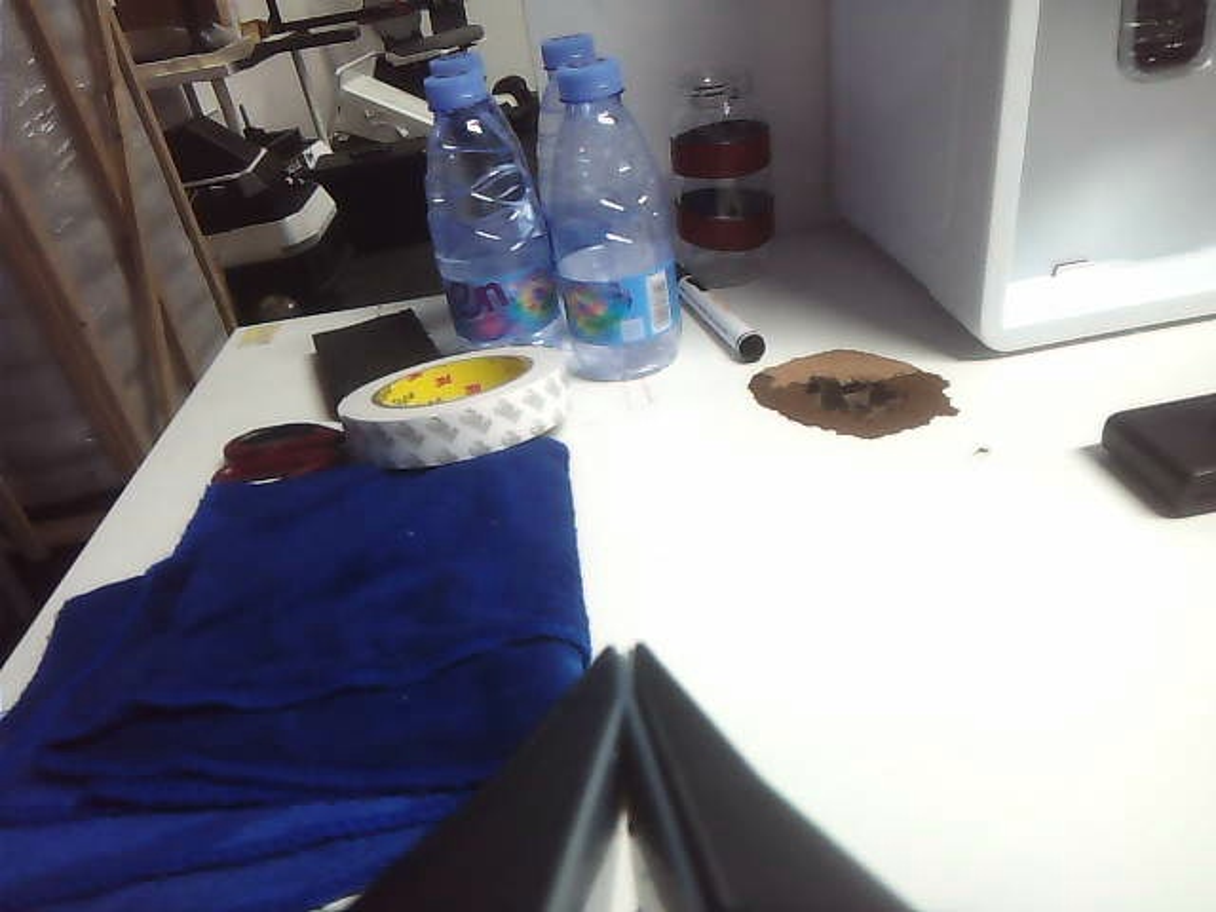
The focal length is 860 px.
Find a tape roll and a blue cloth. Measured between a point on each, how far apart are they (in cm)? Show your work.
Tape roll: pixel (462, 407), depth ≈ 39.5 cm
Blue cloth: pixel (247, 721), depth ≈ 27.8 cm
Difference across the image ≈ 11.8 cm
Depth difference = 39.5 - 27.8 = 11.7 cm
Straight-line distance = √(difference across the image² + depth difference²) = √(11.8² + 11.7²) = 16.6 cm
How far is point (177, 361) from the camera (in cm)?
175.2
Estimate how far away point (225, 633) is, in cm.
31.2
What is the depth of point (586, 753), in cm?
7.8
